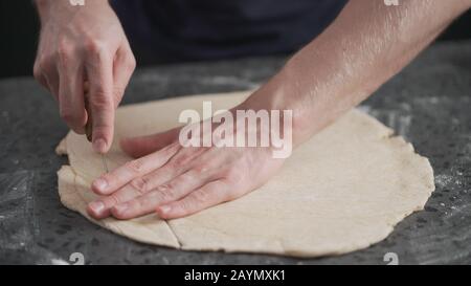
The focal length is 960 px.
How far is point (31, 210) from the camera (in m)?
0.938
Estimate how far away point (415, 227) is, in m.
0.902
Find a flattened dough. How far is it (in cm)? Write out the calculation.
Location: (284, 209)
Opposite edges: (61, 180), (428, 193)
Span in pixels = √((428 - 61)² + (193 - 180)²) = 367 px
Physical span ≈ 36.0 cm
Depth = focal length × physical span / span in pixels = 960 × 36.0 / 367 = 94.2 cm
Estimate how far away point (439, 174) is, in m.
1.001
